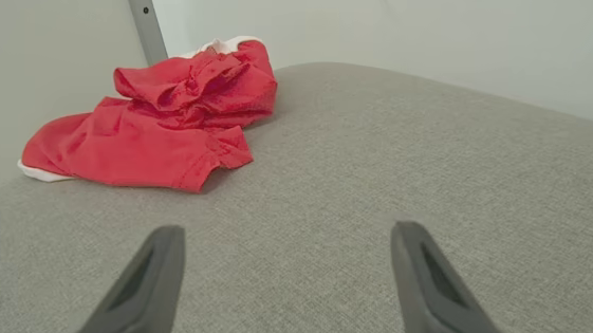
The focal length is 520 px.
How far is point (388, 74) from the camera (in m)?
0.478
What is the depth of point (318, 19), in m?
0.769
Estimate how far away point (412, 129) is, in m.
0.365
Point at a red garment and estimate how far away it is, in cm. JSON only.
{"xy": [158, 140], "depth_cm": 35.5}
